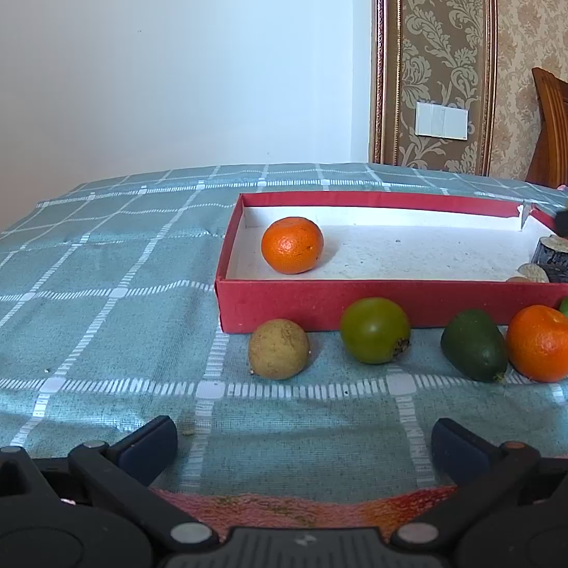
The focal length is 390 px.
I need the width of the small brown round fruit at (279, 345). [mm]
28 millimeters

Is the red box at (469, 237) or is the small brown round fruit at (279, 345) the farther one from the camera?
the red box

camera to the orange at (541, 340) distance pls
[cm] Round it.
17 centimeters

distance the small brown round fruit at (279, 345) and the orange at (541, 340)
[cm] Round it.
13 centimeters

